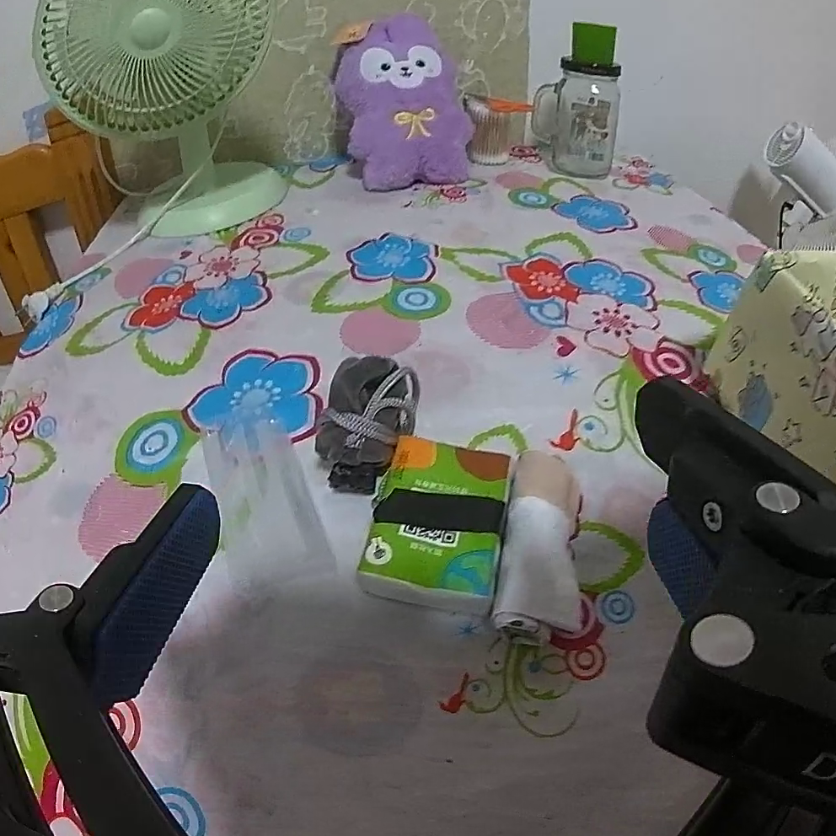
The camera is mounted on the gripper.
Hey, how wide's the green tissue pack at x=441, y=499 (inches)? Around 2.1 in across.
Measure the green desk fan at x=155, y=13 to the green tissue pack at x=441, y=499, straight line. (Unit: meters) 0.403 m
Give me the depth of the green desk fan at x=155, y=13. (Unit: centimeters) Depth: 30.4 cm.
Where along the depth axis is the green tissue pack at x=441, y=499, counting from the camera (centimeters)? The depth is 21.1 cm.
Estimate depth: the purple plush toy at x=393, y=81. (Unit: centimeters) Roughly 50.9 cm from the viewpoint.
